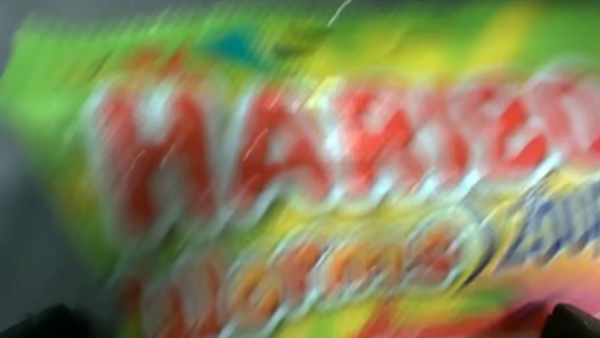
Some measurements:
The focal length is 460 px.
what depth is the surface at (123, 53) at
Report lengths in millimeters. Reply in plain English.
=> The surface at (123, 53) lies at roughly 101 mm from the camera.
what depth is the surface at (411, 12) at
Report lengths in millimeters. Reply in plain English.
=> As far as I can tell, the surface at (411, 12) is 110 mm from the camera.
I want to know how far the surface at (164, 30) is from the camera. Report lengths in millimeters. Reply in plain English.
=> In this image, the depth of the surface at (164, 30) is roughly 102 mm.
